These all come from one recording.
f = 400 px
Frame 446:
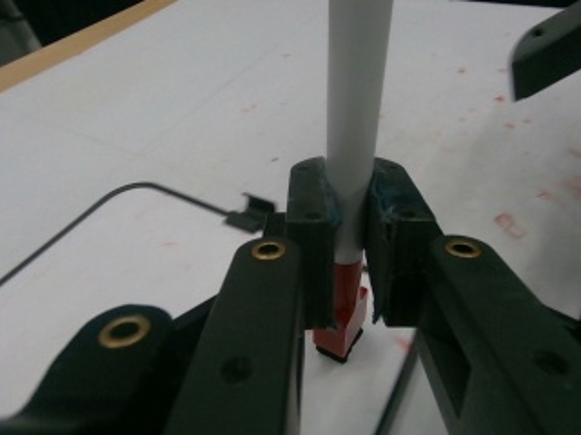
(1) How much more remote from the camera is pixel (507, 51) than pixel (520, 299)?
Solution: 21.0 cm.
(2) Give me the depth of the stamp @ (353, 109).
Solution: Depth: 8.1 cm.
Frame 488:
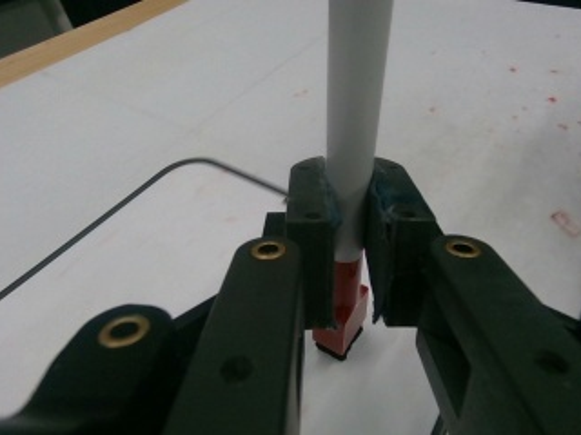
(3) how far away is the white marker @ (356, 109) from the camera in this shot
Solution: The camera is 8.2 cm from the white marker @ (356, 109).
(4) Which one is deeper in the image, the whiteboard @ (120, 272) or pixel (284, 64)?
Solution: That would be pixel (284, 64).
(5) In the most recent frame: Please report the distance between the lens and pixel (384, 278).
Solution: I'd estimate 8.3 cm.
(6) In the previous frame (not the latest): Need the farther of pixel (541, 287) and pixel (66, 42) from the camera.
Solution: Farther: pixel (66, 42)
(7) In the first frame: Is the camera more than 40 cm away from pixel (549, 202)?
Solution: nope
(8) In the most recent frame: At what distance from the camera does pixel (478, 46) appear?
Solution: Its depth is about 27.9 cm.
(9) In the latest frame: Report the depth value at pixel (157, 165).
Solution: Depth: 21.2 cm.
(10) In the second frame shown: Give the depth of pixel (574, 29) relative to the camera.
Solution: It's 28.6 cm away.
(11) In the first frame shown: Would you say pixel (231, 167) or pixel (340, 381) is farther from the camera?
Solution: Probably pixel (231, 167).
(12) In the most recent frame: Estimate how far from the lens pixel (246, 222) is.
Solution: I'd say 17.4 cm.
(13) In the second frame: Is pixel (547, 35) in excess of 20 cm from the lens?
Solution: yep
